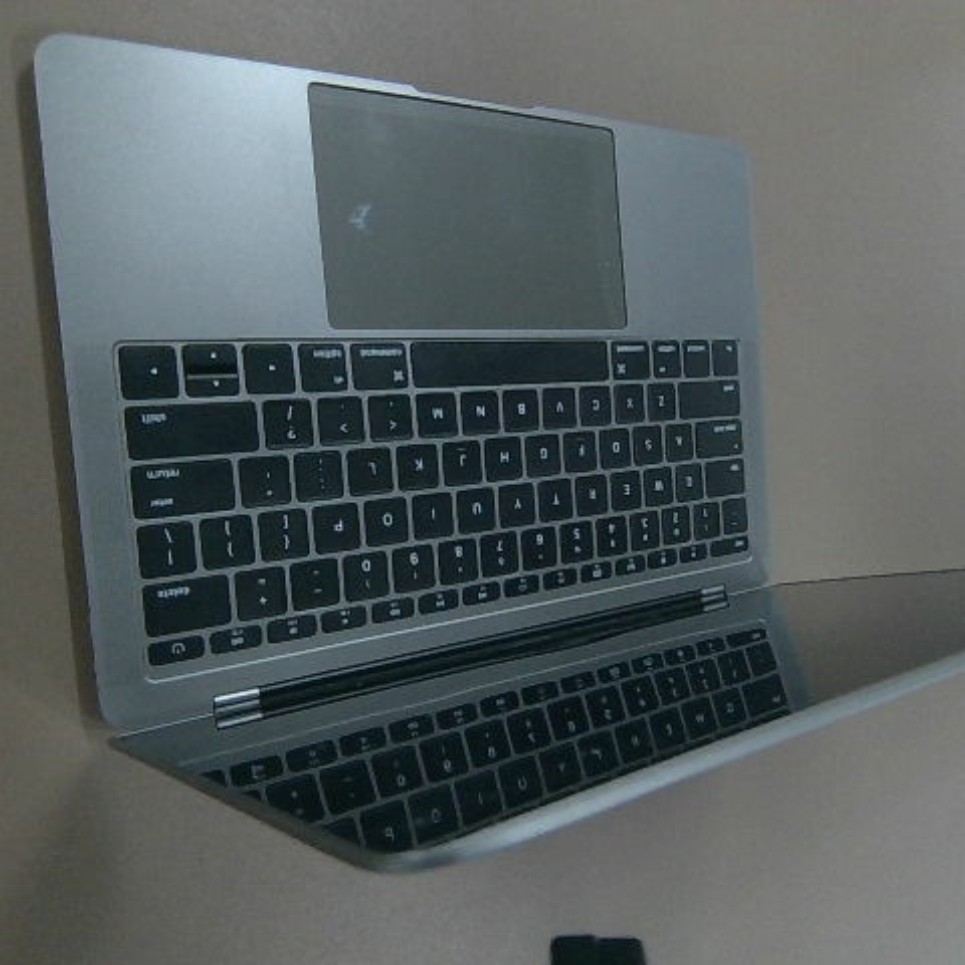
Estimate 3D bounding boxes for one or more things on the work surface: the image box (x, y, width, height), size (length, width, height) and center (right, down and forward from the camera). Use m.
1. silver laptop: [34, 36, 776, 832]; [0.296, 0.224, 0.206]; [0.052, -0.034, 0.284] m

